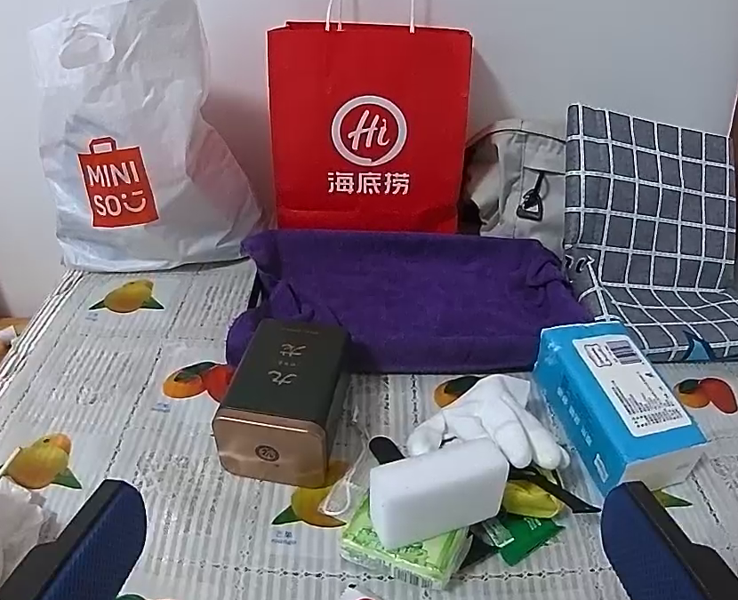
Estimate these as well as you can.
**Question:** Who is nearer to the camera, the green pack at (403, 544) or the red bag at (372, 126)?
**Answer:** green pack

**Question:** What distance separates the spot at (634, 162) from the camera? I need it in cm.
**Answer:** 59.1

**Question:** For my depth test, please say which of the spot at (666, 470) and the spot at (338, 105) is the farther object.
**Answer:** spot at (338, 105)

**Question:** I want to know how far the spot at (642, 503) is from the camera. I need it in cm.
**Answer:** 9.1

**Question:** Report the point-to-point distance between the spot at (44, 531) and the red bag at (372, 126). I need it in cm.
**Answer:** 52.0

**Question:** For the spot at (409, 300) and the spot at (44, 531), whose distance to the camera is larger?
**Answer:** spot at (409, 300)

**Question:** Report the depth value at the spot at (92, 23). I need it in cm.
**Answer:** 43.6

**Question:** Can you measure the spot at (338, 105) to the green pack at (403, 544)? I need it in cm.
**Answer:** 46.6

